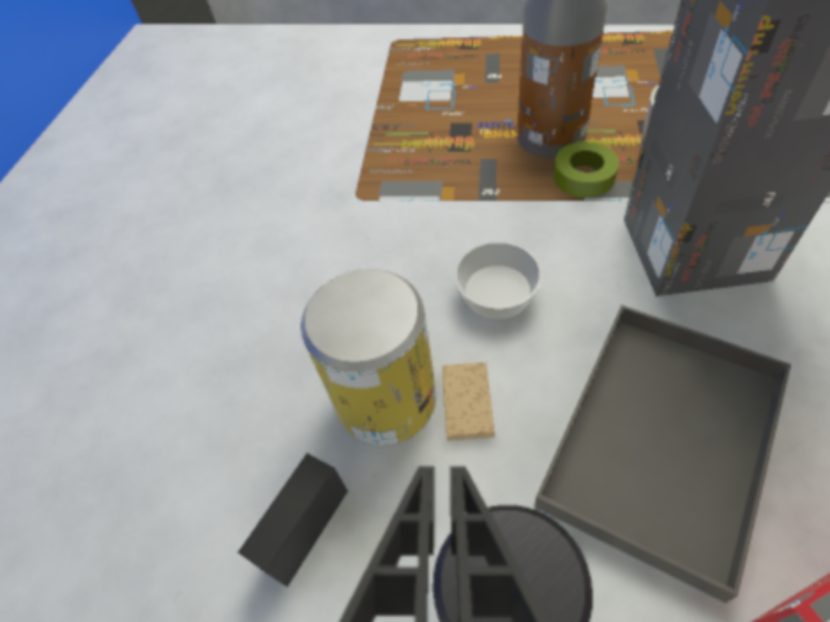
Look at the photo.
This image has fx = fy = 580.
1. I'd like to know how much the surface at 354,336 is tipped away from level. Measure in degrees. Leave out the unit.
0
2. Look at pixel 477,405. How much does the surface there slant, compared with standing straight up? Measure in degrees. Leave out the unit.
90
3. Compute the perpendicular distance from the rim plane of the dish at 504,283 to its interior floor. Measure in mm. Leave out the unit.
22
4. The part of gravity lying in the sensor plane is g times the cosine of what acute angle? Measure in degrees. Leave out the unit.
53
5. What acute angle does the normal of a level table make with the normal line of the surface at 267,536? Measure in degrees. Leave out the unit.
0
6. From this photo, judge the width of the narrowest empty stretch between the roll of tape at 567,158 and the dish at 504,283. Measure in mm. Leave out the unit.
99
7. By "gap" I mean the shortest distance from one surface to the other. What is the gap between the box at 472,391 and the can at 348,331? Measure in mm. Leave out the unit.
5
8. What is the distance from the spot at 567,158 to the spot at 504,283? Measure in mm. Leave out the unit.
151
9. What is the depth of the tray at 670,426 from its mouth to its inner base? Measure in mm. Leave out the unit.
18
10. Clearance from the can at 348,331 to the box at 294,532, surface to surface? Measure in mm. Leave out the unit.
33
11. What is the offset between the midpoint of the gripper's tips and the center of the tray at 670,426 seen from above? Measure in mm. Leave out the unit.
175
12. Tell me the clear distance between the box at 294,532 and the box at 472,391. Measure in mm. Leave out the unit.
75
